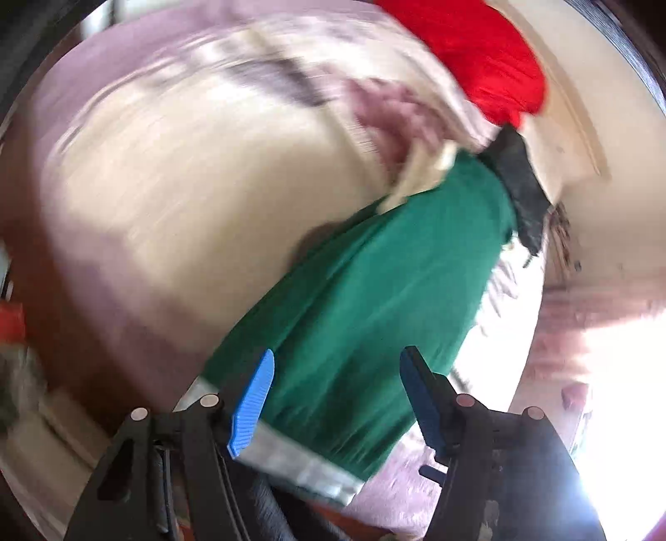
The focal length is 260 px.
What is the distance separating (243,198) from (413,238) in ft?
0.654

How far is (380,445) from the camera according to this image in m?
0.235

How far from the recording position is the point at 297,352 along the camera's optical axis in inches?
8.37

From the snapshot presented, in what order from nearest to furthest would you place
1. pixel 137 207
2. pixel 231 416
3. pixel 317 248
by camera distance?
1. pixel 231 416
2. pixel 137 207
3. pixel 317 248

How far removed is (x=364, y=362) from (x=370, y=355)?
0.033 feet

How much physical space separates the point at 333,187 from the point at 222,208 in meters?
0.141

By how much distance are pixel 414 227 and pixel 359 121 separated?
0.691 feet

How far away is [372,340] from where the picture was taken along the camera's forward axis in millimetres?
257

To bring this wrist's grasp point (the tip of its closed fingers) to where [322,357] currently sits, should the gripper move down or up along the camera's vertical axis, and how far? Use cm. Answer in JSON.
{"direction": "down", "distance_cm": 3.6}

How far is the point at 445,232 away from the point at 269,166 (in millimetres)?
243

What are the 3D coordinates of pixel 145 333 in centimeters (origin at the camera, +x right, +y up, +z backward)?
(-18.2, -5.2, -19.1)

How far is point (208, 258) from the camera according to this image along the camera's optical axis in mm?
230

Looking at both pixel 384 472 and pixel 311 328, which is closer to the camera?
pixel 311 328

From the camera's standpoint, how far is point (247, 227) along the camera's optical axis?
253 mm

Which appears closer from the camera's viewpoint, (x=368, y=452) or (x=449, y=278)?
(x=368, y=452)

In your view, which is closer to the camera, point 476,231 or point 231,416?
point 231,416

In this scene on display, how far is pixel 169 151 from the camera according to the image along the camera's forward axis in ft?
0.694

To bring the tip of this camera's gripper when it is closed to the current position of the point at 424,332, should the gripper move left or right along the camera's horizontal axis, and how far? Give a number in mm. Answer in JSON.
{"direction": "right", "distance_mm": 107}

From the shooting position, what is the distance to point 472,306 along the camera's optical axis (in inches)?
13.42

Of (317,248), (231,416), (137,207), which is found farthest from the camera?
(317,248)

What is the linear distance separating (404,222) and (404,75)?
1.553ft

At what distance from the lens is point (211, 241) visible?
9.18 inches

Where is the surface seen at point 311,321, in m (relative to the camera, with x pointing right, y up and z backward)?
(-0.021, -0.036, -0.222)

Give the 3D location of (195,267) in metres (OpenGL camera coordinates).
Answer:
(-0.138, 0.013, -0.223)

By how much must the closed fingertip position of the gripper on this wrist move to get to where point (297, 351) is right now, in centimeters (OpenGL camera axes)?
(-3.2, -2.7, -8.2)

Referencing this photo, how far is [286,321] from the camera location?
216 millimetres

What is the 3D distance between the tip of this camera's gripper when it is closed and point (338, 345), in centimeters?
10.8
